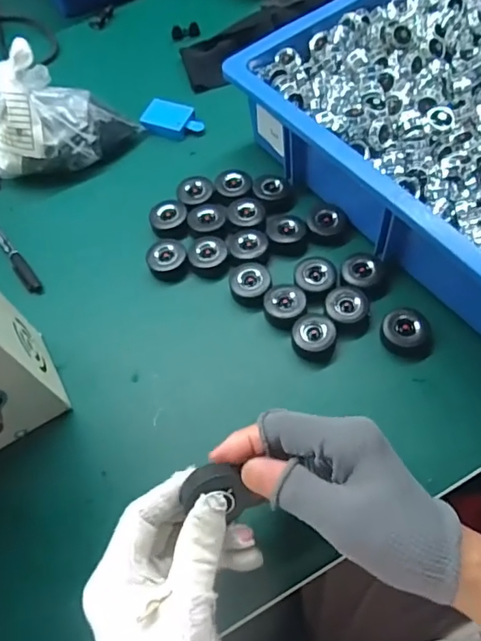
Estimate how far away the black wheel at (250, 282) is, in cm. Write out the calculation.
Edge pixels: (250, 262), (250, 307)
True size ~ 4.0 cm
Apparent size = 307 - 262 = 45 px
Focal length ~ 510 px
Depth = focal length * true size / apparent size = 510 * 4.0 / 45 = 45.3 cm
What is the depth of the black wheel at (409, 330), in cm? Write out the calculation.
Edge pixels: (380, 333), (432, 333)
True size ~ 4.4 cm
Apparent size = 432 - 380 = 52 px
Depth = focal length * true size / apparent size = 510 * 4.4 / 52 = 43.2 cm
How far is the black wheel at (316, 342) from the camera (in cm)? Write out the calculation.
Edge pixels: (314, 314), (314, 362)
True size ~ 4.1 cm
Apparent size = 362 - 314 = 48 px
Depth = focal length * true size / apparent size = 510 * 4.1 / 48 = 43.6 cm
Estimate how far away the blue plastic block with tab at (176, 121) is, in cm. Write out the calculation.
Edge pixels: (141, 115), (204, 130)
True size ~ 7.4 cm
Apparent size = sqrt((204 - 141)**2 + (130 - 115)**2) = 65 px
Depth = focal length * true size / apparent size = 510 * 7.4 / 65 = 58.1 cm
